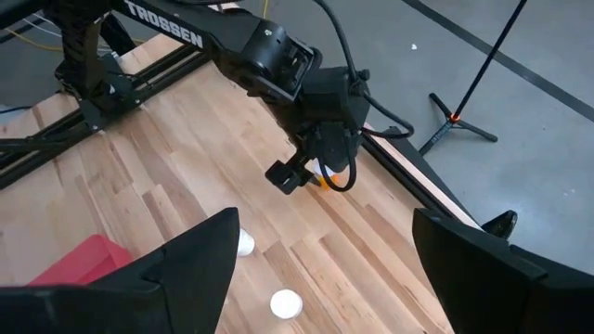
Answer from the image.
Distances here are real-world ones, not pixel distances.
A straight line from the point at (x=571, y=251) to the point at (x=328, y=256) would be 129.4 centimeters long.
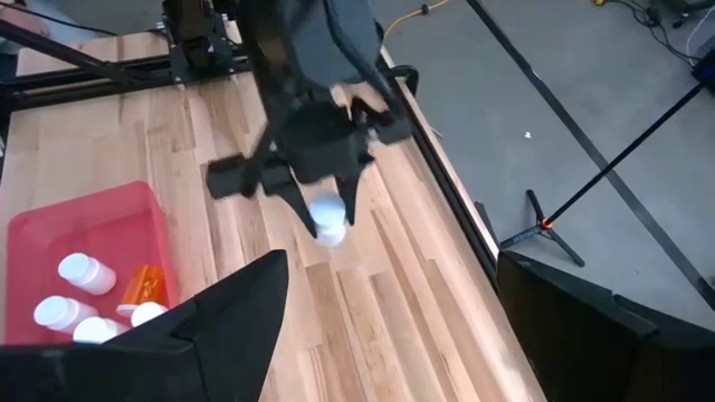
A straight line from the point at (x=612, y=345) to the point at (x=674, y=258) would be 205.8 centimeters long.
